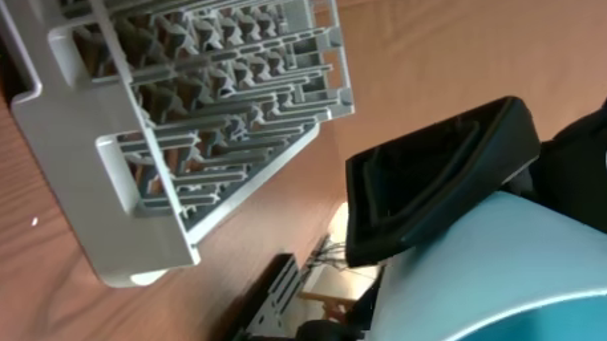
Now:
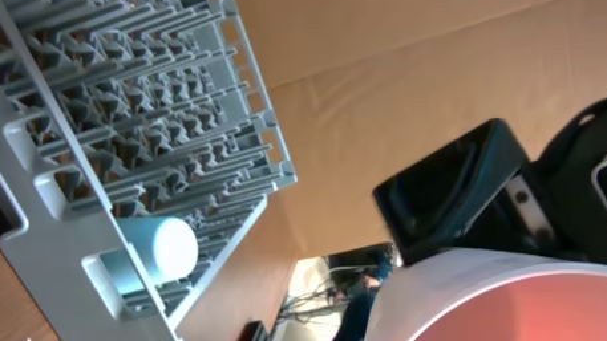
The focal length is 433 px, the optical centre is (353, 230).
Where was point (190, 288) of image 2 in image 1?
[216, 198]
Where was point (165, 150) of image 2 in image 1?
[214, 48]
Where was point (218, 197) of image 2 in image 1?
[266, 113]
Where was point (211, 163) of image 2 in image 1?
[264, 76]
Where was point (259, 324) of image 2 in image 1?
[291, 257]
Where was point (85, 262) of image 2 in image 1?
[100, 142]
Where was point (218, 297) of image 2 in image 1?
[250, 220]
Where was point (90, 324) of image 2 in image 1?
[102, 215]
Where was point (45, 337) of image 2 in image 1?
[54, 221]
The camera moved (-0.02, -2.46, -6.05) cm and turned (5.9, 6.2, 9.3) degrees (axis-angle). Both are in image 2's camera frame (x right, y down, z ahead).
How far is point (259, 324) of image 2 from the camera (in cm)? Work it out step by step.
Same point in image 1: (291, 257)
Lens distortion: small
With the camera's turn undone = (291, 257) rotated by (-5.9, -6.2, -9.3) degrees = (250, 317)
Parallax in x = 250 - 259 = -9 px, too small to triangulate
Depth: about 72.5 cm
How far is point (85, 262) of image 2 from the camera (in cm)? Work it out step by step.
Same point in image 1: (100, 142)
Lens distortion: small
With the camera's turn undone = (100, 142) rotated by (-5.9, -6.2, -9.3) degrees = (28, 231)
Parallax in x = 28 - 85 = -57 px
Pixels from centre = 28 - 353 = -325 px
Depth = (focal length * move right - pixels from centre * move ahead) / parallax = (433 * (-0.02) - (-325) * (-6.05)) / (-57) = (-8.66 - 1966.25) / (-57) = -1974.91 / (-57) = 34.6 cm
